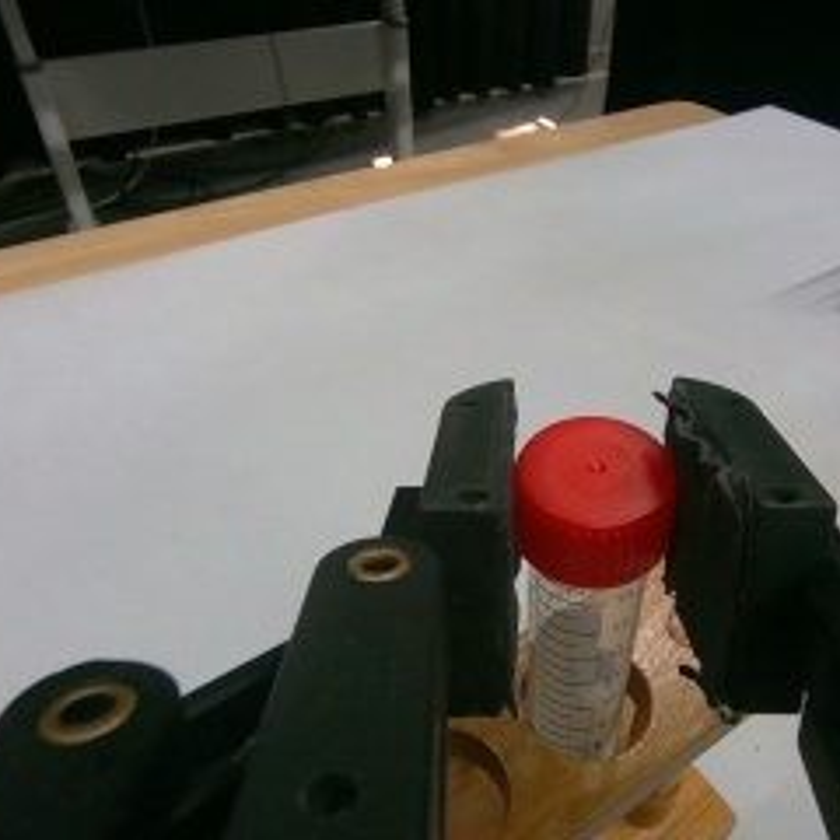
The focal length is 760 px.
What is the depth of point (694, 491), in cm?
8.7
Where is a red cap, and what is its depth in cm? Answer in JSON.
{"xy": [596, 477], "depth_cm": 9.1}
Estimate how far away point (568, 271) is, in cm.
42.4
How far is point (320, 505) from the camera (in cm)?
28.1
